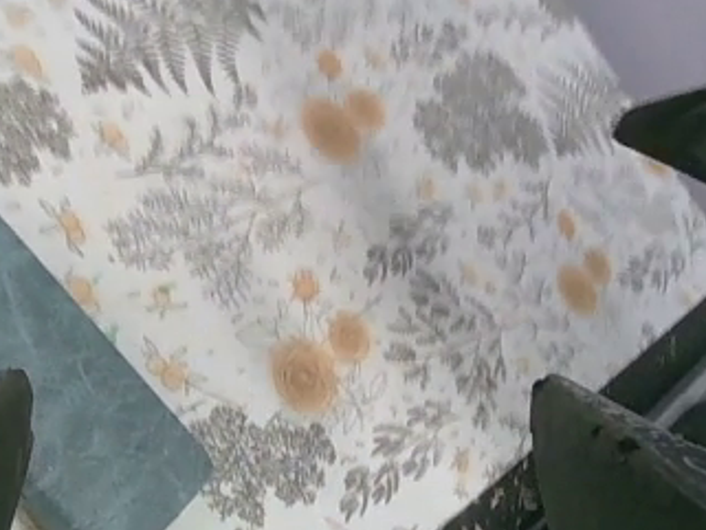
Say whether the case at 100,443 is located less than 50 cm from the camera that shot this.
(A) Yes (B) No
=> (A)
closer one? the spot at 86,506 / the spot at 627,434
(A) the spot at 86,506 (B) the spot at 627,434
=> (B)
Can you tell how far the spot at 689,64 is from the camera?
(A) 246.4 cm (B) 79.8 cm (C) 140.2 cm
=> (B)
Work out how far the spot at 227,1 is from the camera's viewpoint.
(A) 34.1 cm (B) 54.3 cm
=> (B)
Distance from camera to the spot at 40,60 minus distance to the spot at 557,526: what is it?
(A) 63.5 cm (B) 30.4 cm
=> (B)
Give me the range from the camera to the spot at 115,282.
(A) 41.2 cm (B) 68.3 cm (C) 113.3 cm (D) 24.8 cm
=> (A)
